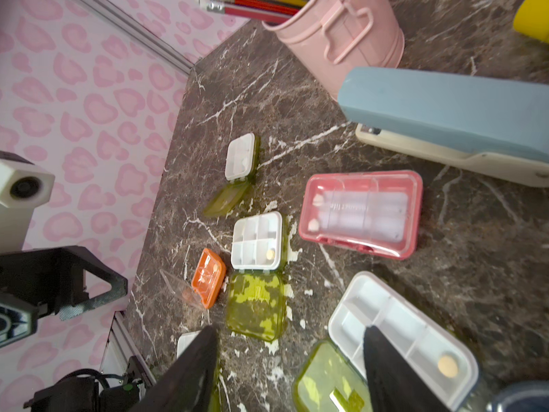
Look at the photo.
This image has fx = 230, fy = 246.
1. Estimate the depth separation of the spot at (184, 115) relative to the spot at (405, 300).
49.3 centimetres
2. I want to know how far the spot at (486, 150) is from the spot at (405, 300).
10.9 centimetres
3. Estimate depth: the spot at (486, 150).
13.6 centimetres
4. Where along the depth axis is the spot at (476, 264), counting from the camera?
15.4 centimetres
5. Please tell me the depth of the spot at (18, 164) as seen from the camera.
20.0 centimetres
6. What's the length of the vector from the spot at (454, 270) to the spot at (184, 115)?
68.7 centimetres
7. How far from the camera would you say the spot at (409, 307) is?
16.4 centimetres
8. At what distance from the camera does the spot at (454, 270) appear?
16.2 centimetres
